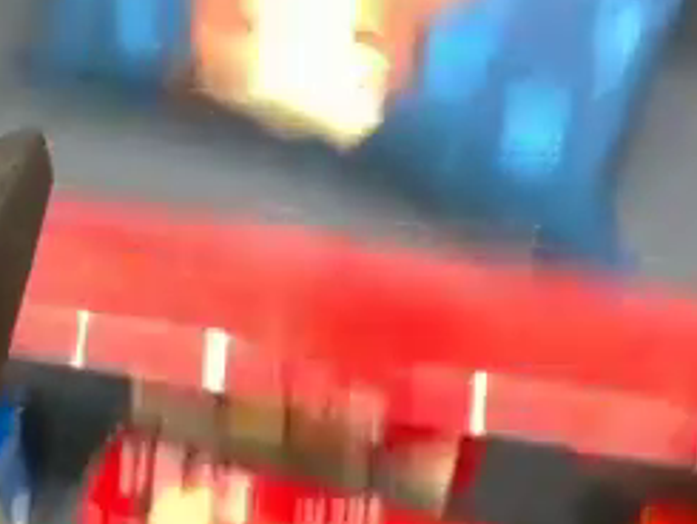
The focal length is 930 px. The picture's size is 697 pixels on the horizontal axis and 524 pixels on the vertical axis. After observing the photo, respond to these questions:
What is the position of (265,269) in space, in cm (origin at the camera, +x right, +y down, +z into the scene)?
(-2.3, 0.2, 25.8)

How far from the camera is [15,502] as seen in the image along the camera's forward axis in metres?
0.589

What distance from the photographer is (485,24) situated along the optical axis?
0.216m

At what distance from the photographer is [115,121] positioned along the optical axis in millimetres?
282

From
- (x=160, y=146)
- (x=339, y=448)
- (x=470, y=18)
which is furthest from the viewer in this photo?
(x=339, y=448)

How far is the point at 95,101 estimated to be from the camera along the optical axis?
0.942 feet

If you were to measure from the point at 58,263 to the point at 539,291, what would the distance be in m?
0.134

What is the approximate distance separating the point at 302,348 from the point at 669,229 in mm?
113

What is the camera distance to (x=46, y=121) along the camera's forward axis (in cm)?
28.1

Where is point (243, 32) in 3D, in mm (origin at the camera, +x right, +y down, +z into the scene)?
(-26, -56, 225)

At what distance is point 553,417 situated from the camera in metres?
0.281

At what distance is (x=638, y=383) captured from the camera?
0.876 ft

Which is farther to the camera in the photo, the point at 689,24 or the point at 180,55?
the point at 689,24

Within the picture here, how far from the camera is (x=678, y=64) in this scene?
1.076 ft

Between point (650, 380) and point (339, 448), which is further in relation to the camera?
point (339, 448)

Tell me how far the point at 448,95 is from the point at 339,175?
0.059 metres

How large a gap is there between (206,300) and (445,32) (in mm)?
102

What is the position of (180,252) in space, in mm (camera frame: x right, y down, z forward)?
(-46, -3, 259)

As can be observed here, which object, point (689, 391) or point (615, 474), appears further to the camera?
point (615, 474)

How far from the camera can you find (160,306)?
266 millimetres

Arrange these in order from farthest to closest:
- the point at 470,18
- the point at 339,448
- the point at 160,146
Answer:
the point at 339,448 → the point at 160,146 → the point at 470,18

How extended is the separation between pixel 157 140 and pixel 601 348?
142mm
